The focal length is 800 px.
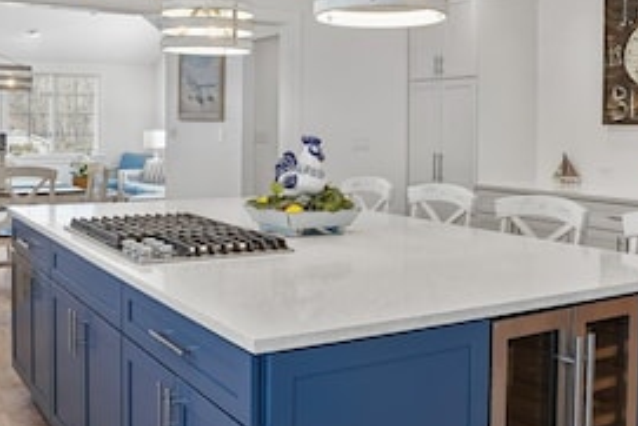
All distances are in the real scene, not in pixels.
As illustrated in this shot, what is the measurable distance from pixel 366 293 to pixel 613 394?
30.8 inches

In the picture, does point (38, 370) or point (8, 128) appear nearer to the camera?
point (38, 370)

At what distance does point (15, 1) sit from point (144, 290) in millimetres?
3252

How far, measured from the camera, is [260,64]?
711 cm

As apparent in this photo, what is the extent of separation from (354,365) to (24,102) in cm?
1031

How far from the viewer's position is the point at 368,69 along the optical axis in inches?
237

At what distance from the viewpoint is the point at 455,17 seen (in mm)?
5713

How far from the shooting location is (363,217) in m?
3.73

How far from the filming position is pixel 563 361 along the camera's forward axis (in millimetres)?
2111

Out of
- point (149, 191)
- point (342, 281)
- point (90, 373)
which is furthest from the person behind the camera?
point (149, 191)

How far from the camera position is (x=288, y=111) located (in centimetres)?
580

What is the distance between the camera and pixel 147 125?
11819mm

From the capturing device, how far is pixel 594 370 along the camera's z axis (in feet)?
7.12

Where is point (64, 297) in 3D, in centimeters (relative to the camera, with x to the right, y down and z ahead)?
(-93, 30, 291)

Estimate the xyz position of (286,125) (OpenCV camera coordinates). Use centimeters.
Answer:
(-25, -65, 580)

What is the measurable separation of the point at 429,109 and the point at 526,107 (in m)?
0.70

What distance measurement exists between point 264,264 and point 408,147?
3939 millimetres

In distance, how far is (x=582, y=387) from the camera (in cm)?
213

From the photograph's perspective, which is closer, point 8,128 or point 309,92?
point 309,92

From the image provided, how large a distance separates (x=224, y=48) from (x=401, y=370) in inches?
86.7

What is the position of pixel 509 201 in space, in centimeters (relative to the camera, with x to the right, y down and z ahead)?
(83, -6, 351)

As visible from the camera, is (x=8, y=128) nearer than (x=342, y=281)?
No

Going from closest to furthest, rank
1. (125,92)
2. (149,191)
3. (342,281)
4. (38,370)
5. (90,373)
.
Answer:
(342,281) → (90,373) → (38,370) → (149,191) → (125,92)
